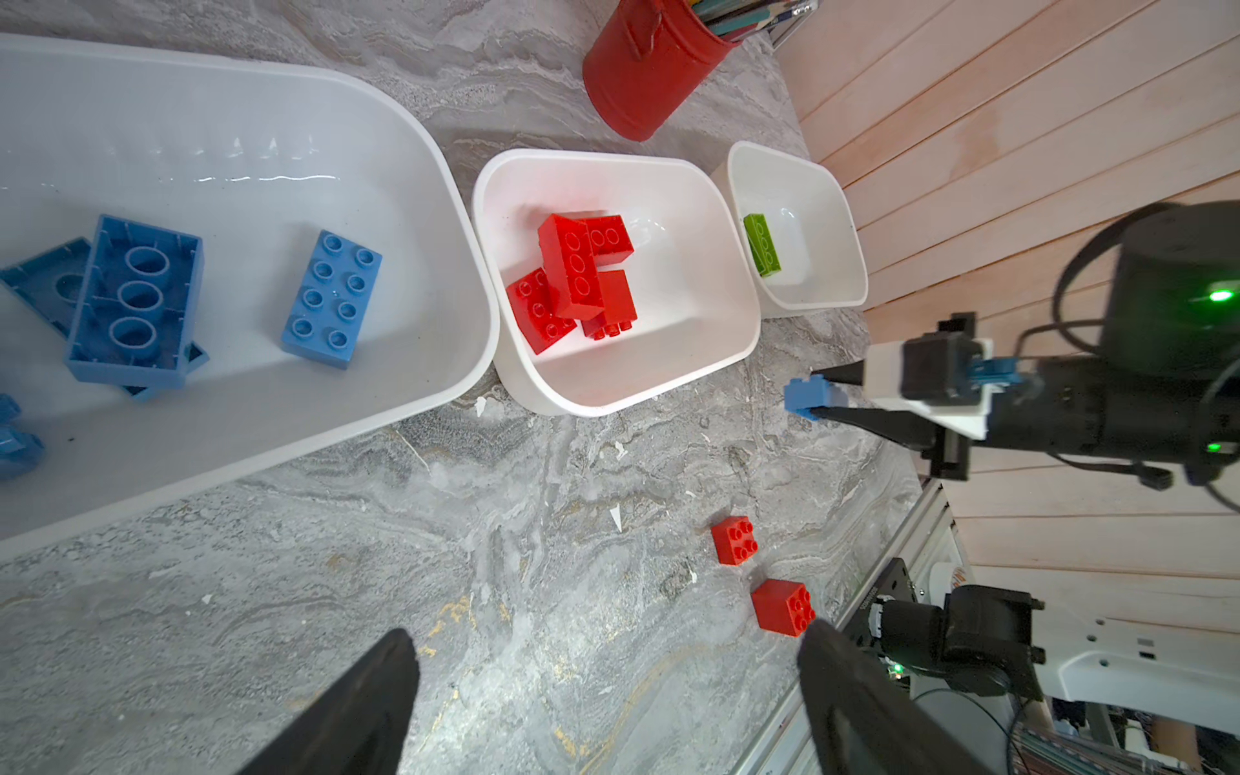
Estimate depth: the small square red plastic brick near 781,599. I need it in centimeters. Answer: About 37.7 cm.
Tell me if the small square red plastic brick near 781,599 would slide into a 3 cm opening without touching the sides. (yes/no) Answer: No
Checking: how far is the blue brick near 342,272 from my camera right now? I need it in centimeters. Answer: Roughly 23.7 cm from the viewpoint.
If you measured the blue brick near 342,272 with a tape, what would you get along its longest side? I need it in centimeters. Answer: It measures roughly 6.5 cm.
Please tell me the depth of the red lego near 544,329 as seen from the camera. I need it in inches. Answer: It's about 11.9 in away.
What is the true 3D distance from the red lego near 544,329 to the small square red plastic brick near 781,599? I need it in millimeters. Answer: It's about 295 mm.
